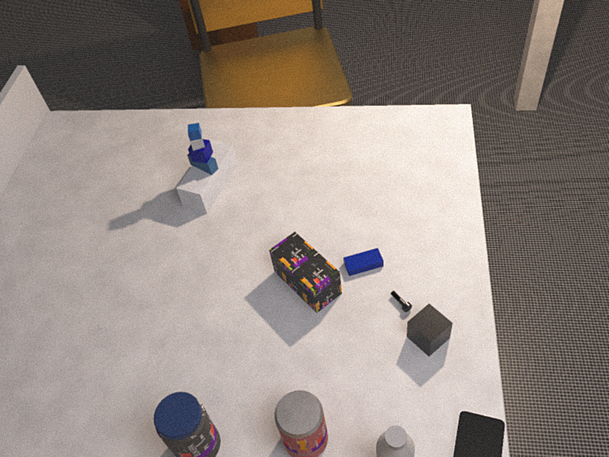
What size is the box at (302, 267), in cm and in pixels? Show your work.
True span ≈ 15.0 cm
Edge pixels: (277, 243), (334, 298)
Span in pixels = √((334 − 277)² + (298 − 243)²) = 79 px
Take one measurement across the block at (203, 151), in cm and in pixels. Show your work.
True span ≈ 4.8 cm
Edge pixels: (190, 156), (212, 149)
Span in pixels = √((212 − 190)² + (156 − 149)²) = 23 px
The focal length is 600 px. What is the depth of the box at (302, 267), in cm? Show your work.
Depth = focal length × true span / span in pixels = 600 × 15.0 / 79 = 113.9 cm
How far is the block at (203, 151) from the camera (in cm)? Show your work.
Depth = focal length × true span / span in pixels = 600 × 4.8 / 23 = 125.2 cm
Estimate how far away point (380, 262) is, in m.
1.17
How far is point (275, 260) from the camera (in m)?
1.15
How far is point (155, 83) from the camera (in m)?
2.69
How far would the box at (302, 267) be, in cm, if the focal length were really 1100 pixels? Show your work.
Depth = focal length × true span / span in pixels = 1100 × 15.0 / 79 = 208.9 cm
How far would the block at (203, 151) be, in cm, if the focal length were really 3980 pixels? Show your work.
Depth = focal length × true span / span in pixels = 3980 × 4.8 / 23 = 830.6 cm
